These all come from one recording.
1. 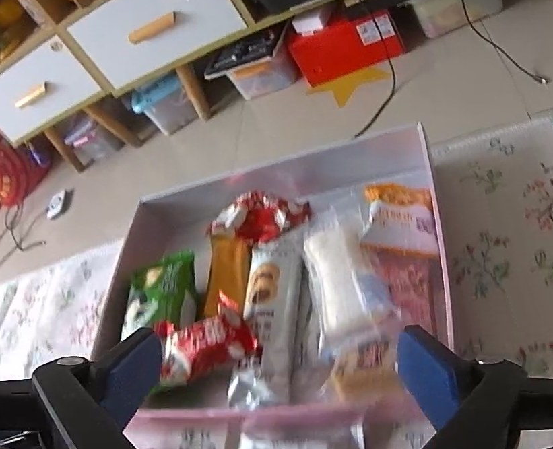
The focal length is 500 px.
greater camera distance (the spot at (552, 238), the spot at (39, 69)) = the spot at (39, 69)
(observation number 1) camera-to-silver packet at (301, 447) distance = 26.8 cm
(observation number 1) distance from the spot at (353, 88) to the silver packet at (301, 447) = 87.4 cm
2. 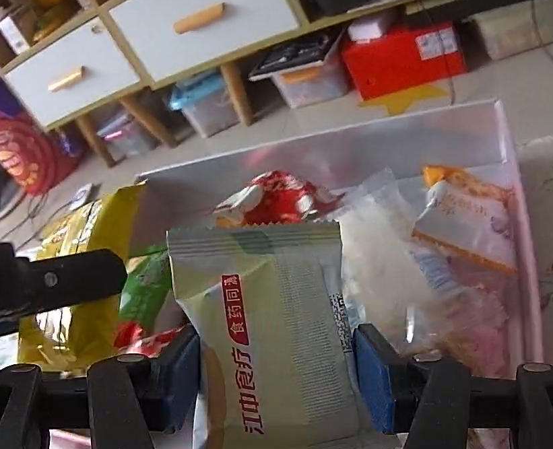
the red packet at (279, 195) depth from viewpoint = 28.3 cm
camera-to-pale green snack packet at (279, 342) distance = 13.5 cm
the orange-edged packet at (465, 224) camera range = 21.1 cm
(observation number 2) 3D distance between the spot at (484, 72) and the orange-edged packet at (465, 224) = 80.7 cm
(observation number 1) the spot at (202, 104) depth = 118.8 cm
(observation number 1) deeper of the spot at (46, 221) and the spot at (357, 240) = the spot at (46, 221)
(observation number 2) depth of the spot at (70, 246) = 19.4 cm
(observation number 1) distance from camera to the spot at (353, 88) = 102.3 cm
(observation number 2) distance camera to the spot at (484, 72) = 88.9 cm
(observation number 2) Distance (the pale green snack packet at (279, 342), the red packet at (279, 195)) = 15.6 cm
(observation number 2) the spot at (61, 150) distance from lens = 142.8 cm
